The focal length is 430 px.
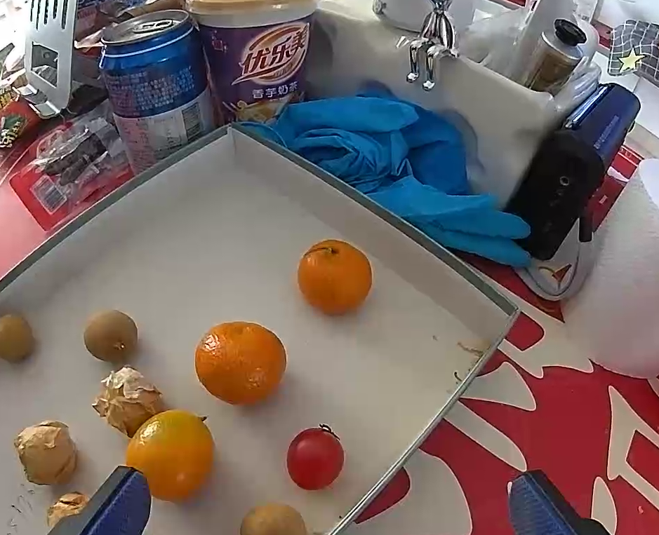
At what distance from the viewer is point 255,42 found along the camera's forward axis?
8.86 inches

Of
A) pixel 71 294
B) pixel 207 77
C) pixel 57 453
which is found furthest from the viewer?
pixel 207 77

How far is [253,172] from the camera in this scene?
0.907 ft

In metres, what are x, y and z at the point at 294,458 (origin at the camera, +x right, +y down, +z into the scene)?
(-0.014, 0.074, 0.156)

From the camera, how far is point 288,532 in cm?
13.3

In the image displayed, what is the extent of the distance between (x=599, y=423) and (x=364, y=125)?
0.687 ft

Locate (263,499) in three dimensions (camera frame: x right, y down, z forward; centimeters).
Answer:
(-2.8, 9.5, 15.9)

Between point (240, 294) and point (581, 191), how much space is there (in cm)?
19.0

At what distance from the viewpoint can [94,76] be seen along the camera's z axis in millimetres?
338

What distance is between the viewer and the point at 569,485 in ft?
0.541

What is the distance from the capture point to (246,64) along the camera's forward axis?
9.34 inches

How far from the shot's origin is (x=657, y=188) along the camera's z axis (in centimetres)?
15.7

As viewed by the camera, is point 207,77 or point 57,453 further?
point 207,77

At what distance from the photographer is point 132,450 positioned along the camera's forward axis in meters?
0.144

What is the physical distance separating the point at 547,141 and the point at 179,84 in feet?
0.676

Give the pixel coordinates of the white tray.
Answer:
(380, 260)

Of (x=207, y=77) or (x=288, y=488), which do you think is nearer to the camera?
(x=288, y=488)

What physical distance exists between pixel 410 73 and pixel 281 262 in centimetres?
13.1
